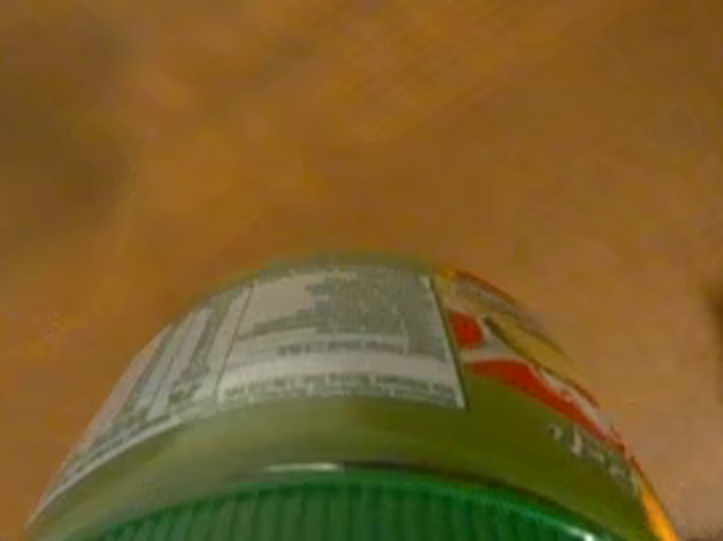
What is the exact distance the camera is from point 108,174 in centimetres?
28.5

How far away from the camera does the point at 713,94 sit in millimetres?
270

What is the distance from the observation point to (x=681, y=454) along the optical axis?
26.0 centimetres

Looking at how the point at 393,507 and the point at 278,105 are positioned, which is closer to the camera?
the point at 393,507

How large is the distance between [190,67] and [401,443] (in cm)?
24.1

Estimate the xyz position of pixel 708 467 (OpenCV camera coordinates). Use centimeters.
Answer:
(10.3, 5.9, 25.9)

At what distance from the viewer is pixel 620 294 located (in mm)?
266

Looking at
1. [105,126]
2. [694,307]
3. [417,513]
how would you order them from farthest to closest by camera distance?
[105,126] > [694,307] > [417,513]

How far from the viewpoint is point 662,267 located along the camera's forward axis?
0.266 meters

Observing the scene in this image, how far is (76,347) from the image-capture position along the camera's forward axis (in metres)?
0.280

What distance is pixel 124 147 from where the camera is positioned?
11.25 inches

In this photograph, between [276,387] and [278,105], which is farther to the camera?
[278,105]

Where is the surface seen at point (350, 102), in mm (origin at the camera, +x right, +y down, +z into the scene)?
(-4, -54, 280)

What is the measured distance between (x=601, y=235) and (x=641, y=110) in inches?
1.62

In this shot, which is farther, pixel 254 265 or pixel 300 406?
pixel 254 265

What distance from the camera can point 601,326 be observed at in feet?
0.873

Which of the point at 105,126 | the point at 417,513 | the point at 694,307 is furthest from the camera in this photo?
the point at 105,126

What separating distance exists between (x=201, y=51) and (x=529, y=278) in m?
0.130

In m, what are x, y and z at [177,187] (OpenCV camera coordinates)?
(-0.060, -0.027, 0.283)

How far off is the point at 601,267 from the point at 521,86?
6.2 cm

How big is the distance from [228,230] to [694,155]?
14.7cm

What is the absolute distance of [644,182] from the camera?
10.58 inches

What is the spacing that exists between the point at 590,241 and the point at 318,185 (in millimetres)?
87
